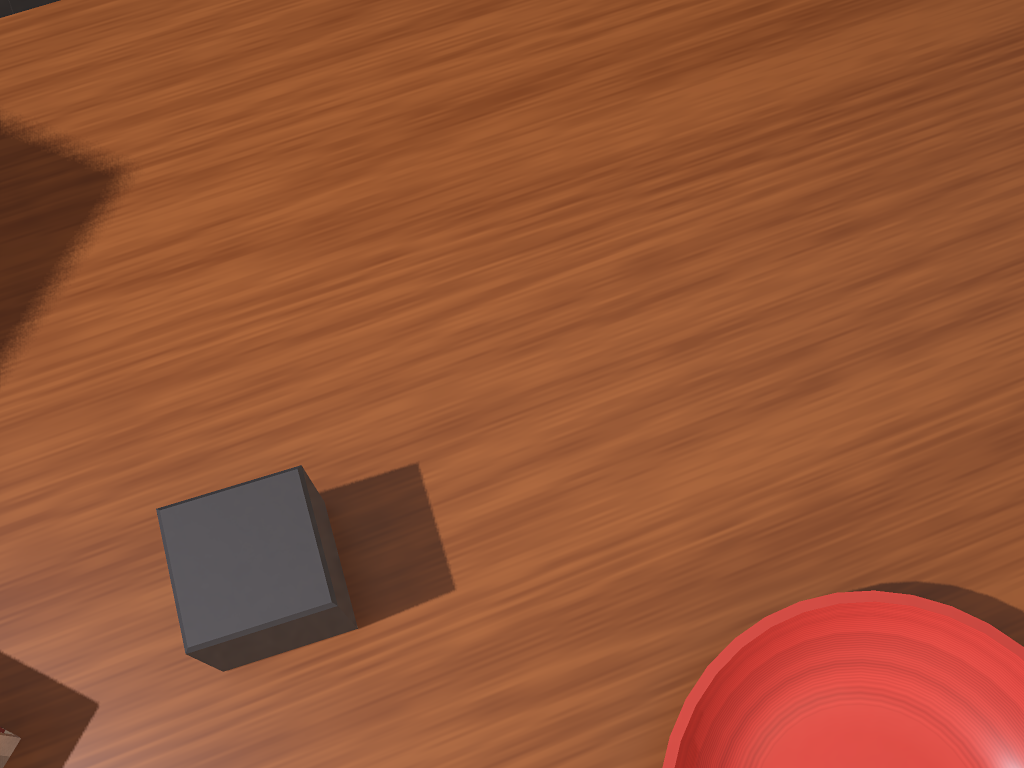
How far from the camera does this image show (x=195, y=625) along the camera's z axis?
0.274 m

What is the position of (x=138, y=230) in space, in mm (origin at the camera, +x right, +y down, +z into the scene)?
(-126, -52, 363)

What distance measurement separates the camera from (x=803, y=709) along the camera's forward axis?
30.0 centimetres

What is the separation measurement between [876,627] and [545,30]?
0.777ft

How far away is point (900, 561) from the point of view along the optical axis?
0.320 m

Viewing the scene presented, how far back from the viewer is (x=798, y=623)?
0.956 feet

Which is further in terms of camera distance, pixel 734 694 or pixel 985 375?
pixel 985 375

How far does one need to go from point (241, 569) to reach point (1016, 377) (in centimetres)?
24.5

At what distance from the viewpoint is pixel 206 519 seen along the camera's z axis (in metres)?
0.284

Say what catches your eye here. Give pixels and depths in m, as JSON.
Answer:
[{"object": "cube", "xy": [255, 570], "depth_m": 0.279}]

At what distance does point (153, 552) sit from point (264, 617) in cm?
6.5

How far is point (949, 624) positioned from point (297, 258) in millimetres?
229

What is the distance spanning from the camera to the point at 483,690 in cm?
30.7

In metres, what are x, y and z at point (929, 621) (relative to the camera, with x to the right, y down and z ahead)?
(0.114, 0.065, 0.291)

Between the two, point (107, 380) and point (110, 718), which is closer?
point (110, 718)

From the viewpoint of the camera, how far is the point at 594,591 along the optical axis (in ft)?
1.040

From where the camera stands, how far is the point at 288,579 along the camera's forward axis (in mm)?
278

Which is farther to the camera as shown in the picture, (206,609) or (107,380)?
(107,380)
